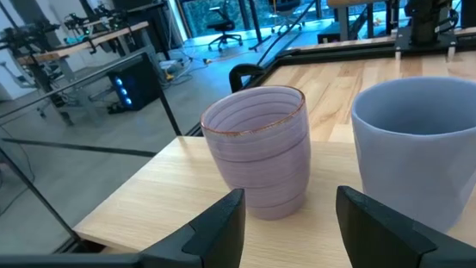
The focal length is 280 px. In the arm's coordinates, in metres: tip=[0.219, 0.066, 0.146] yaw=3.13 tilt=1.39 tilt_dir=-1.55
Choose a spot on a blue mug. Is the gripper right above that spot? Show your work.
Blue mug: pixel (424, 148)
Where the gripper would land: below the image
Offset right in the image ≈ 0.080 m
Offset up in the image ≈ 0.054 m
Image right, in the arm's axes = (cos(yaw), sin(yaw)) = (cos(3.13), sin(3.13)) = (-1.000, 0.012)
Image up, in the arm's axes = (-sin(yaw), cos(yaw)) = (-0.012, -1.000)
Move = offset right * image right + offset up * image up = 0.080 * (-1.000, 0.012) + 0.054 * (-0.012, -1.000) = (-0.081, -0.053) m
Goal = tip + move = (0.219, 0.066) + (-0.081, -0.053) = (0.138, 0.013) m
Length of the move = sqrt((-0.081)^2 + (-0.053)^2) = 0.097 m
Lined up (within 0.02 m)? 0.097 >= 0.02, so no
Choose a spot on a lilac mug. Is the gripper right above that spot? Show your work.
Lilac mug: pixel (260, 148)
Where the gripper would land: below the image
Offset right in the image ≈ -0.018 m
Offset up in the image ≈ 0.090 m
Image right, in the arm's axes = (cos(yaw), sin(yaw)) = (cos(3.13), sin(3.13)) = (-1.000, 0.012)
Image up, in the arm's axes = (-sin(yaw), cos(yaw)) = (-0.012, -1.000)
Move = offset right * image right + offset up * image up = -0.018 * (-1.000, 0.012) + 0.090 * (-0.012, -1.000) = (0.017, -0.090) m
Goal = tip + move = (0.219, 0.066) + (0.017, -0.090) = (0.236, -0.024) m
Length of the move = sqrt(0.017^2 + (-0.090)^2) = 0.092 m
Lined up (within 0.02 m)? 0.092 >= 0.02, so no
